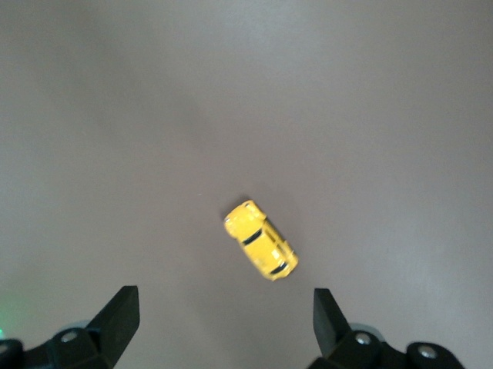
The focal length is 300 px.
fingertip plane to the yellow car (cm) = 18.7
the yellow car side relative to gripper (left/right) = right
